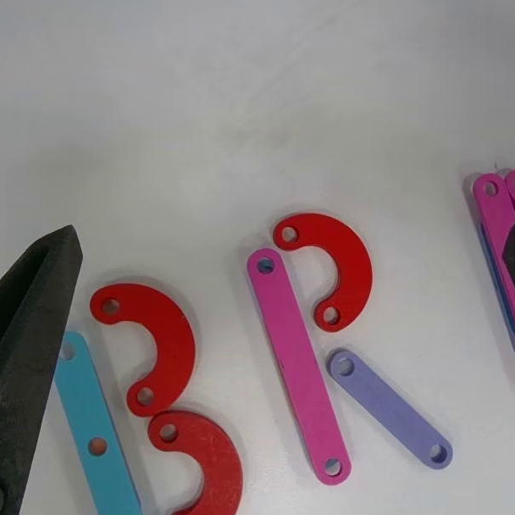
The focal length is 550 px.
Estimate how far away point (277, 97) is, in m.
0.320
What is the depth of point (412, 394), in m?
0.309
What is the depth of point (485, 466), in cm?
30.9
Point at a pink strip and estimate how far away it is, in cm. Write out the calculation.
Location: (279, 310)
Endpoints: (259, 250), (337, 483)
Apparent span = √((337 − 259)² + (483 − 250)²) = 246 px
Actual span ≈ 13.1 cm
Depth = focal length × actual span / apparent span = 550 × 13.1 / 246 = 29.3 cm
